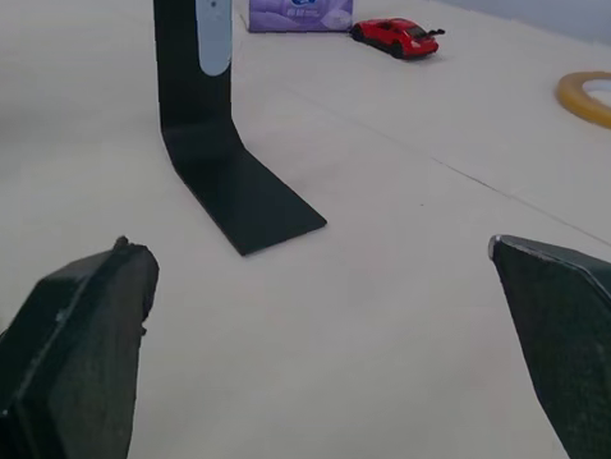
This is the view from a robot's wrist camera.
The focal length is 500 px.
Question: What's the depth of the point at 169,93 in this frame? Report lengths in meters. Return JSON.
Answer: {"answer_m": 0.298}

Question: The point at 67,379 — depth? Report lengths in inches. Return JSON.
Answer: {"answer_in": 2.3}

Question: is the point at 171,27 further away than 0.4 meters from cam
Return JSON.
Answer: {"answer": false}

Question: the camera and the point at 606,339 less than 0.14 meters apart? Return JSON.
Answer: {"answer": true}

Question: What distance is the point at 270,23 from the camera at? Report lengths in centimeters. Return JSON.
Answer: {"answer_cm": 53.3}

